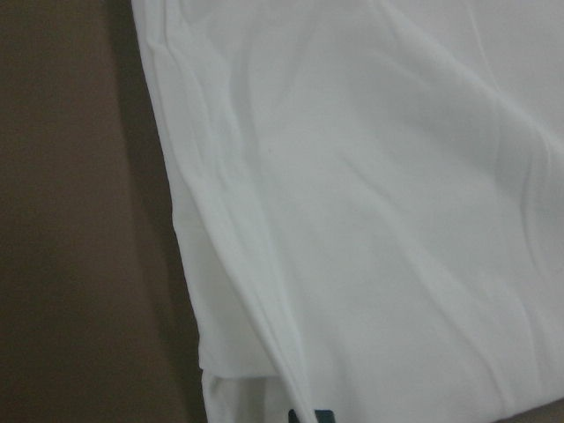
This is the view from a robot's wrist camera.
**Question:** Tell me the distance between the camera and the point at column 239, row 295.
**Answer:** The point at column 239, row 295 sits about 167 millimetres away.

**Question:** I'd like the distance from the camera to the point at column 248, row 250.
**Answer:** Roughly 174 millimetres.

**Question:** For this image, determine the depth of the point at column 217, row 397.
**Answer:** Looks like 166 millimetres.

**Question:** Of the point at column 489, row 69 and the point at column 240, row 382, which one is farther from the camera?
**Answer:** That's the point at column 489, row 69.

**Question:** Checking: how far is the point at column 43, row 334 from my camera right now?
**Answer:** Roughly 161 millimetres from the viewpoint.

